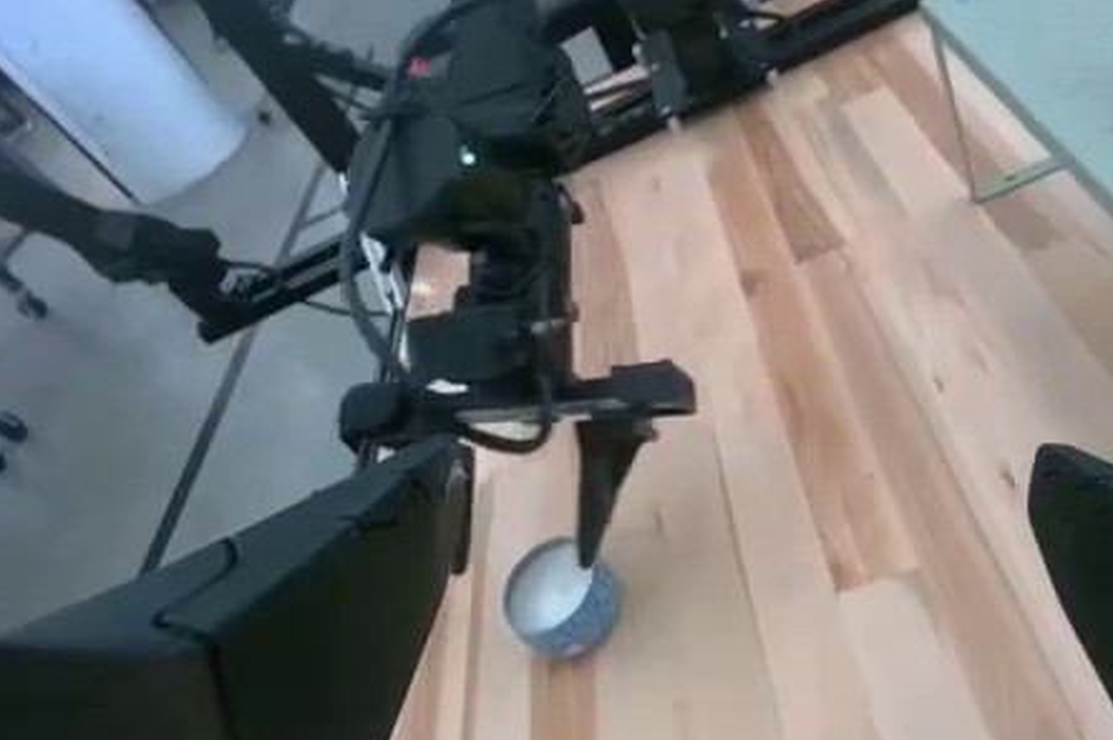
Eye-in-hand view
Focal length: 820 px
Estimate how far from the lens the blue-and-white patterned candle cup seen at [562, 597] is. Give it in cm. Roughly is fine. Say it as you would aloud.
forty-four centimetres
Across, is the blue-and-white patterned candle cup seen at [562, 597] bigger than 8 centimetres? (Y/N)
N
